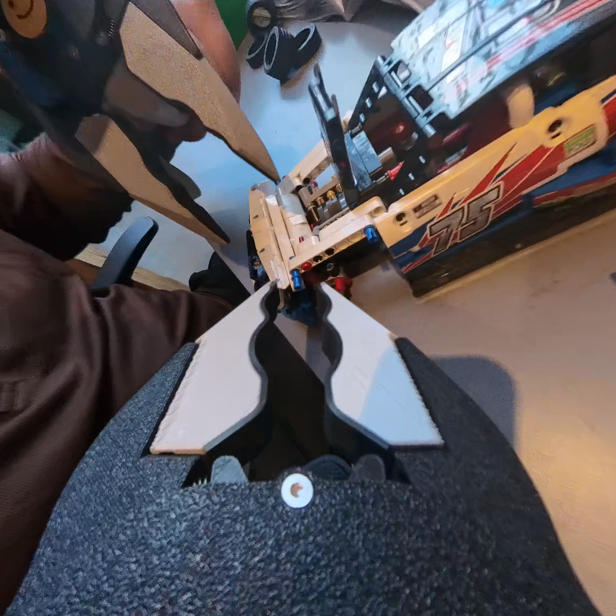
1. Which of point x=589, y=166 and point x=239, y=289 is the camera farther from?
(1) point x=239, y=289
(2) point x=589, y=166
(1) point x=239, y=289
2. Where along the depth axis is the blue pins seen at x=296, y=277, counting from the camera?
(1) 8 cm
(2) 16 cm
(3) 4 cm
(2) 16 cm
3. At what distance from the camera does point x=479, y=264 appear?
(1) 15 cm
(2) 41 cm
(3) 25 cm
(1) 15 cm
4. Is it point x=198, y=393 or point x=123, y=181 that's farther from the camera?
(1) point x=123, y=181
(2) point x=198, y=393
(1) point x=123, y=181
5. camera to point x=170, y=13 distance pls
(1) 13 cm
(2) 8 cm
(1) 13 cm
6. How far does point x=198, y=393 sit from the blue pins seen at x=296, y=277?
(1) 3 cm
(2) 6 cm
(3) 10 cm
(4) 17 cm
(3) 10 cm
